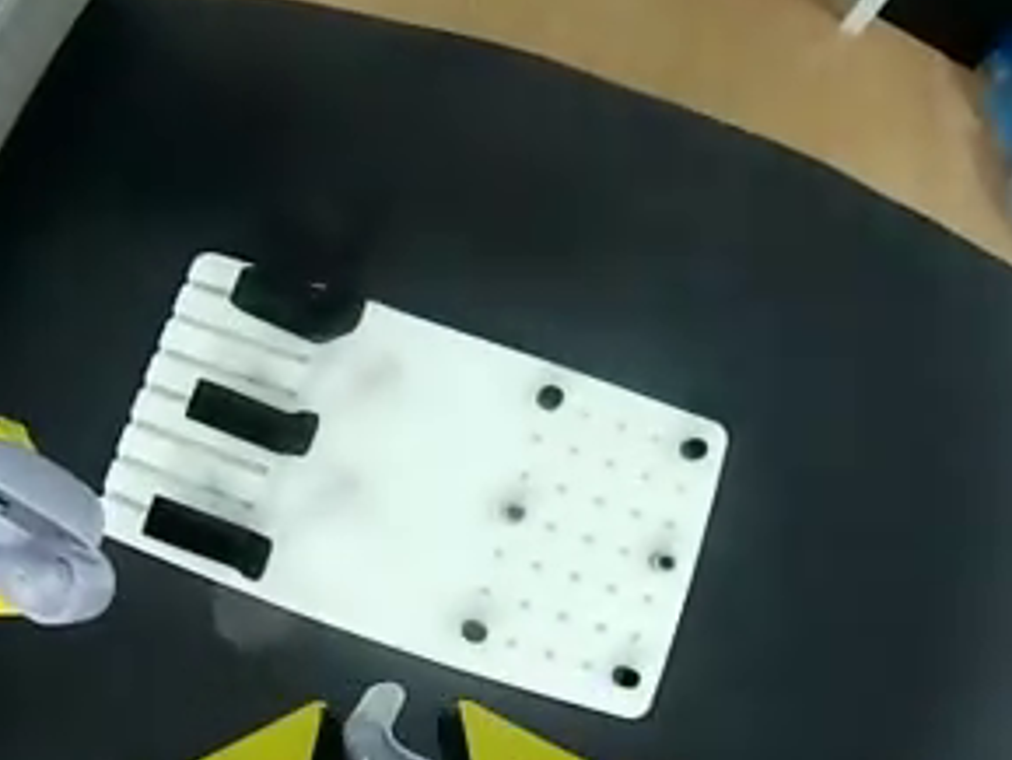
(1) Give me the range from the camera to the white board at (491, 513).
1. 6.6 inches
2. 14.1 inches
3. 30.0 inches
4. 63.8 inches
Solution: 2
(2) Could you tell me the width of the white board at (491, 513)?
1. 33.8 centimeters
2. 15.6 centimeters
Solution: 2
